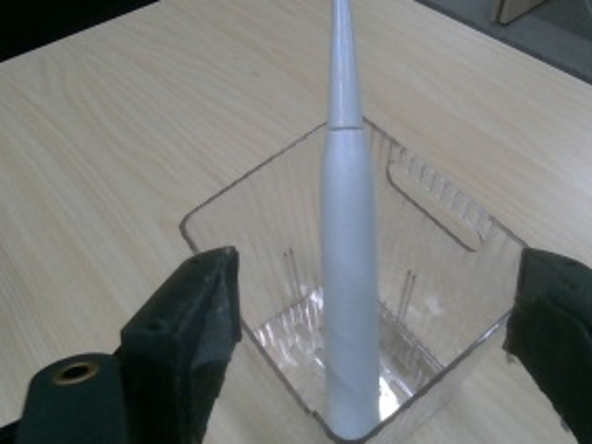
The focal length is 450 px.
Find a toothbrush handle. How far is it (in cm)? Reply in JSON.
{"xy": [349, 255], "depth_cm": 18.7}
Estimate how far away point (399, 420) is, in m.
0.140
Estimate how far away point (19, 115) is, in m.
0.385
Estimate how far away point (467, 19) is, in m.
1.560
